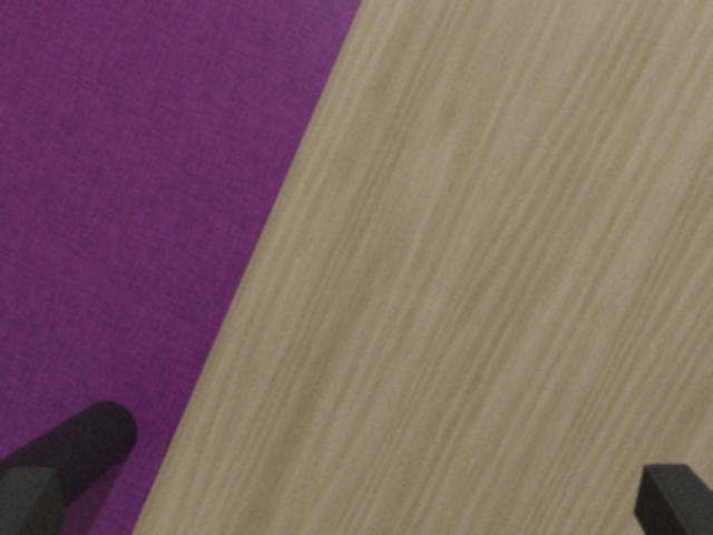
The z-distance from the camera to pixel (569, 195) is 13.5 cm.
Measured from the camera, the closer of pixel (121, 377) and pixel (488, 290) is pixel (488, 290).
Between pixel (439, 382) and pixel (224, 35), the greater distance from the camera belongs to pixel (224, 35).
